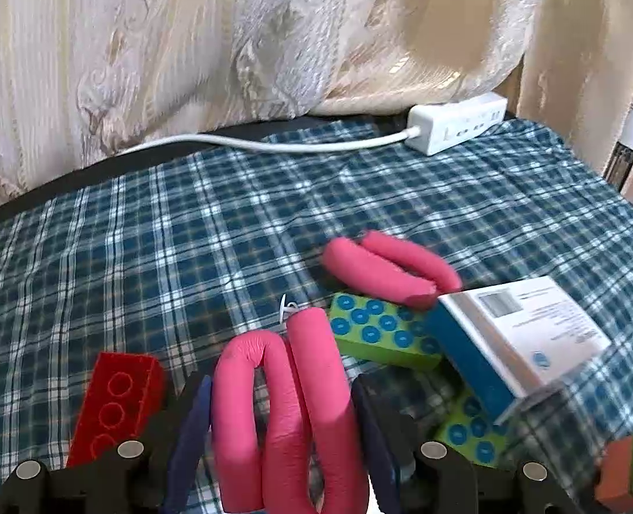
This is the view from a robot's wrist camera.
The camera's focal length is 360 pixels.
Query: Give me the depth of the pink roller at pixel x=288, y=427. I need it in centimeters.
Result: 9.7 centimeters
Query: What's the difference between how far the point at x=131, y=256 is and how far the point at x=2, y=470 is from the camera? I need it in centimeters.
Result: 11.8 centimeters
Query: From this vantage point, how far off is the point at x=382, y=357? I need it in centimeters.
Result: 17.0 centimeters
Query: Give me the depth of the point at x=197, y=320. I need it in centimeters.
Result: 19.0 centimeters
